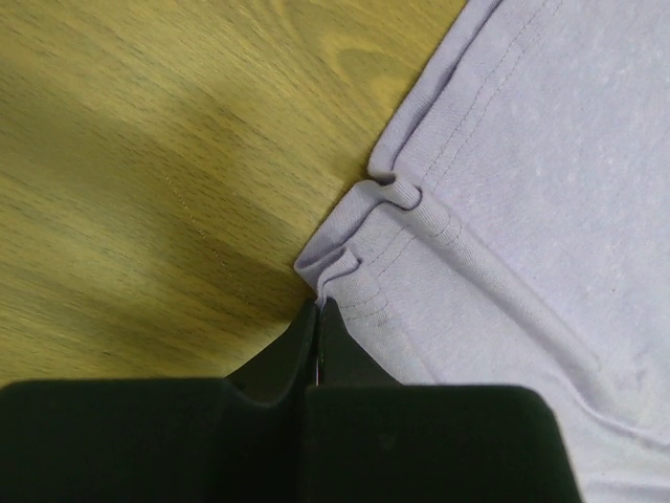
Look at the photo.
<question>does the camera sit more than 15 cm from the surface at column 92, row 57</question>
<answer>No.</answer>
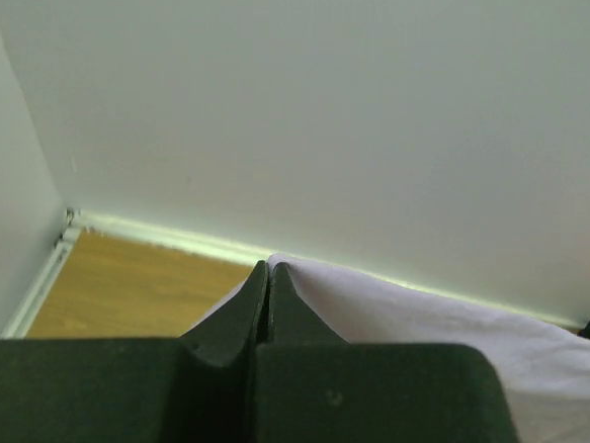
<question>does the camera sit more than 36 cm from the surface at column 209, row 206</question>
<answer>Yes.</answer>
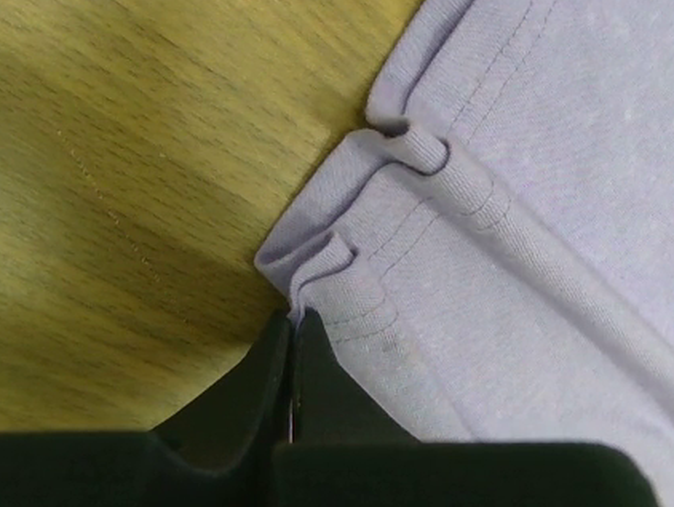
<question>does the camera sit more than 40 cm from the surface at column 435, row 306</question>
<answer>No.</answer>
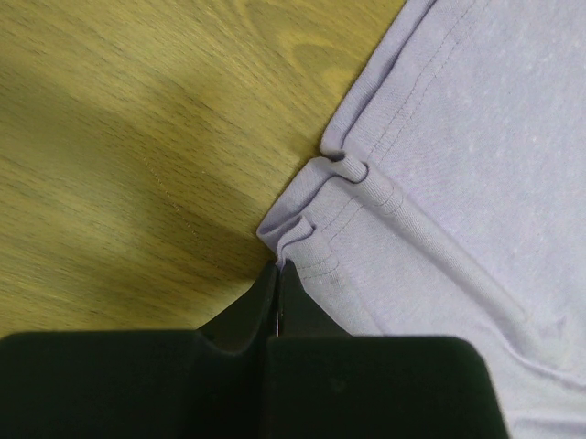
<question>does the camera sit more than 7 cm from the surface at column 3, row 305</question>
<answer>Yes.</answer>
